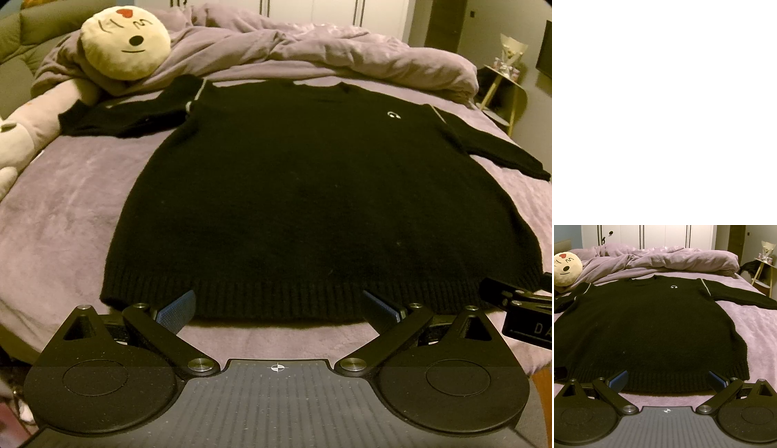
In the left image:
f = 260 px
1. What's the distance to the spot at (125, 287) from the camera position?
approx. 201 mm
2. Depth of the bed seen at (62, 214) from the viewer?
approx. 274 mm
3. The bed seen at (62, 214) is how far from the spot at (210, 58)?
approx. 561 mm
4. Determine whether the spot at (76, 90) is positioned at a distance of less than 240 mm from the camera. True or false?
false
5. Next: depth of the spot at (162, 47) minus depth of the spot at (238, 149).
approx. 184 mm
6. I want to know how far the spot at (397, 146) is from the camera.
approx. 392 mm
7. Find out if the spot at (134, 99) is farther than 1000 mm from the camera
True or false?
false
8. What's the depth to the spot at (210, 58)?
approx. 586 mm
